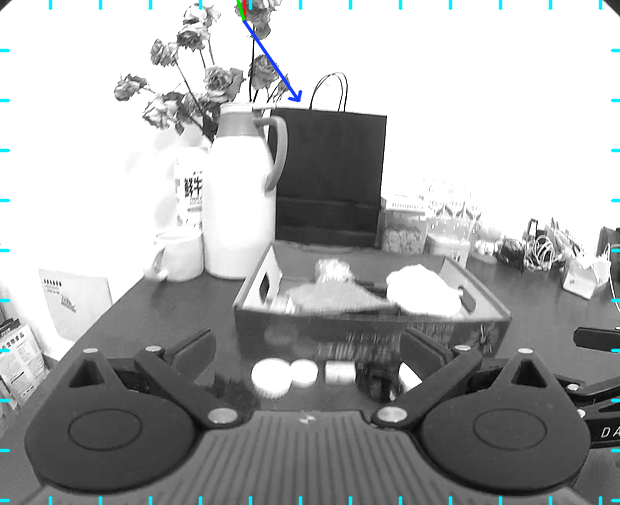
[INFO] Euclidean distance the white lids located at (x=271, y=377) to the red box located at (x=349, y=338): 8.9 cm
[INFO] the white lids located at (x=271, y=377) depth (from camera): 27.0 cm
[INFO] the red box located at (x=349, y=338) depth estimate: 29.3 cm
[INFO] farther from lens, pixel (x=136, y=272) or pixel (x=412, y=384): pixel (x=136, y=272)
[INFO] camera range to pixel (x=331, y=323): 28.6 cm
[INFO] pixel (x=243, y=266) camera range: 50.3 cm
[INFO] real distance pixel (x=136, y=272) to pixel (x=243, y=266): 51.2 cm
